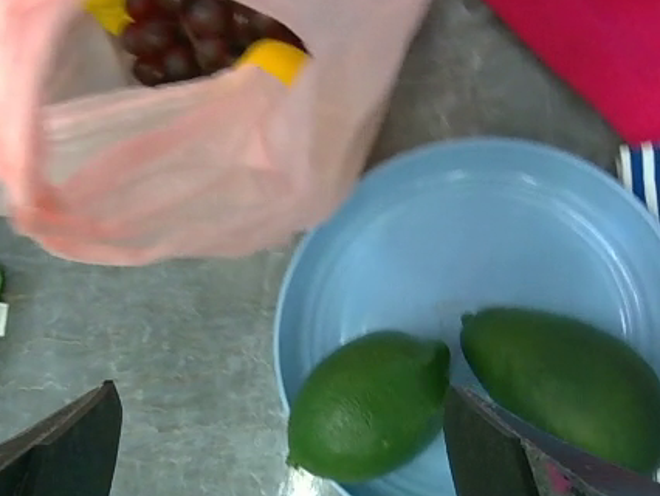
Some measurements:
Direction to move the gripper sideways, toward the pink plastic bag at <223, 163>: left.
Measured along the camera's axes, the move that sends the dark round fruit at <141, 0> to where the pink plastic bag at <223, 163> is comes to 0.062 m right, 0.127 m down and 0.118 m back.
